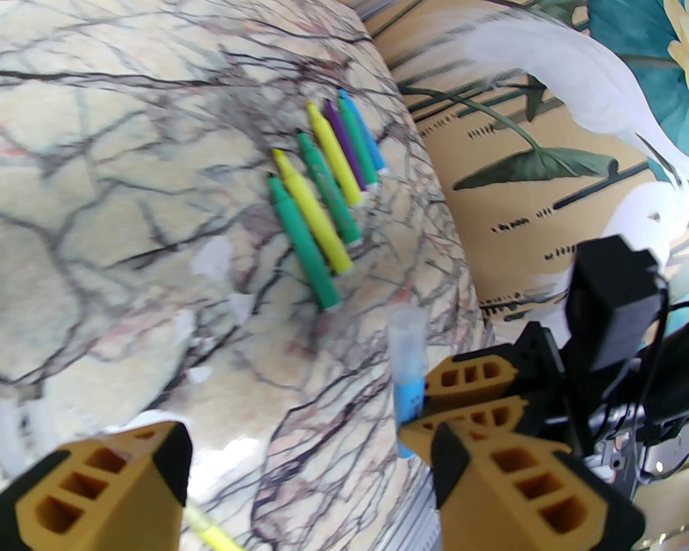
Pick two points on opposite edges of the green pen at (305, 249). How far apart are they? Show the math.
Actual size ≈ 11.8 cm
Opposite edges: (270, 172), (333, 307)
Size in the image = √((333 - 270)² + (307 - 172)²) = 149 px
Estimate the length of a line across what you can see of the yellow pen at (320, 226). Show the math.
Actual size ≈ 11.9 cm
Opposite edges: (277, 149), (346, 271)
Size in the image = √((346 - 277)² + (271 - 149)²) = 140 px
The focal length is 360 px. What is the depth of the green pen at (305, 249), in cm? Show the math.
Distance from the camera = focal length · actual size / size in the image = 360 · 11.8 / 149 = 28.5 cm
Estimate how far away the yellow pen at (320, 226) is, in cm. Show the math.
Distance from the camera = focal length · actual size / size in the image = 360 · 11.9 / 140 = 30.6 cm
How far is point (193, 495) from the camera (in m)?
0.170
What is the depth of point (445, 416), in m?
0.157
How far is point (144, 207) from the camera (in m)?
0.196
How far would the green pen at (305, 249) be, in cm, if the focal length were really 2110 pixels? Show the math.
Distance from the camera = focal length · actual size / size in the image = 2110 · 11.8 / 149 = 167.1 cm
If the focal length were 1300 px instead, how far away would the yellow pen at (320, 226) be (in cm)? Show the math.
Distance from the camera = focal length · actual size / size in the image = 1300 · 11.9 / 140 = 110.5 cm
